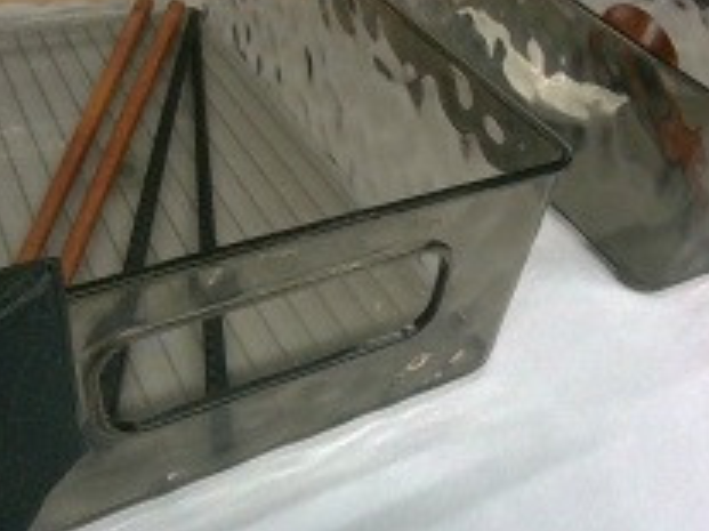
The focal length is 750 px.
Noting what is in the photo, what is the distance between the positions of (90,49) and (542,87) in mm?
201

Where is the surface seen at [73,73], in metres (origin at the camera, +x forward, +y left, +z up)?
(0.321, 0.121, 0.082)

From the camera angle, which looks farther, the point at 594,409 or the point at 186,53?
the point at 186,53

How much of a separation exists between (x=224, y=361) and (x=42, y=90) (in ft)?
0.54

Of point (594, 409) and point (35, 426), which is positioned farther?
point (594, 409)

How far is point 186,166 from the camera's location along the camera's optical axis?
28.3 centimetres

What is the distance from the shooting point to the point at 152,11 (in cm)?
36.9

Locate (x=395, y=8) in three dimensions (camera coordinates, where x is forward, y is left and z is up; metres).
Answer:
(0.230, -0.013, 0.080)

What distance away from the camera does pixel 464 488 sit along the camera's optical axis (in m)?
0.20

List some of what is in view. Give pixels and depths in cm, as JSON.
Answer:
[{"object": "chopstick bin", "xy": [467, 214], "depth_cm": 16.9}]

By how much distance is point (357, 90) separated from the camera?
261 mm

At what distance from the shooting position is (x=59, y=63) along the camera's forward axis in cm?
32.6

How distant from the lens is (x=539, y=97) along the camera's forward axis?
28.1cm

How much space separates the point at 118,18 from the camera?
359mm

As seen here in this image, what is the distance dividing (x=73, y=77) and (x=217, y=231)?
0.12 metres

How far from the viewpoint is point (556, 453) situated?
0.21 metres

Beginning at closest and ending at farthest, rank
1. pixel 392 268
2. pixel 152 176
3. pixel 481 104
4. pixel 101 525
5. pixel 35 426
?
pixel 35 426 → pixel 101 525 → pixel 481 104 → pixel 392 268 → pixel 152 176

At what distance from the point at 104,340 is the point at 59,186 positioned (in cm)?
14.1
